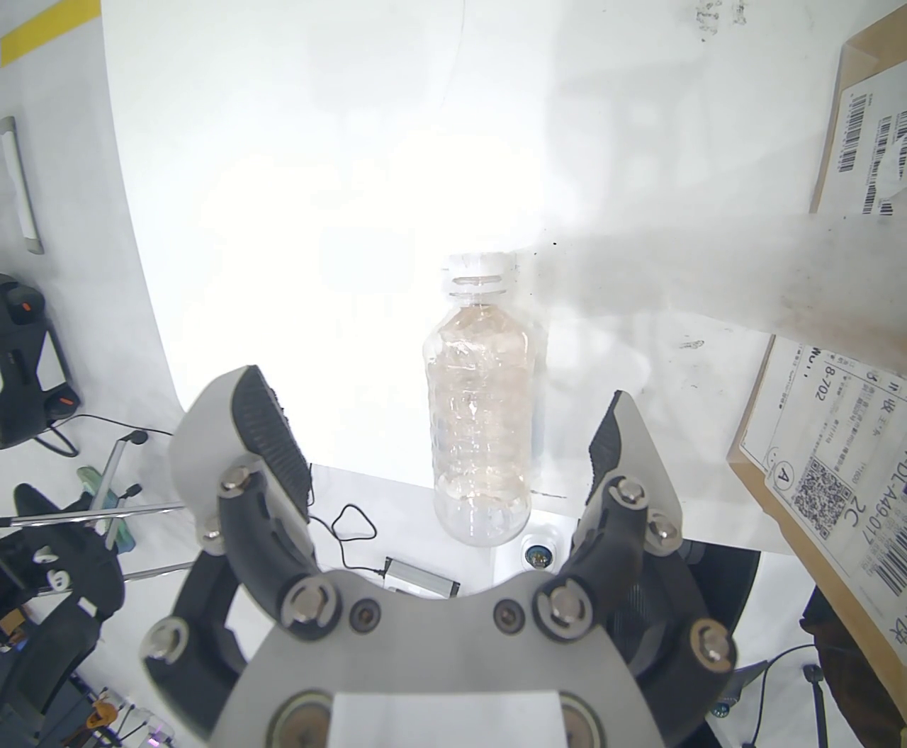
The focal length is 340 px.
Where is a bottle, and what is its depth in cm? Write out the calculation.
Location: (480, 357)
Endpoints: (429, 403), (532, 396)
Size in pixels = √((532 - 429)² + (403 - 396)²) = 103 px
True size ≈ 6.3 cm
Depth = focal length · true size / size in pixels = 340 · 6.3 / 103 = 20.8 cm
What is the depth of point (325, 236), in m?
0.23
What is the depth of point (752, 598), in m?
0.56
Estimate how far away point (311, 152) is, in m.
0.21
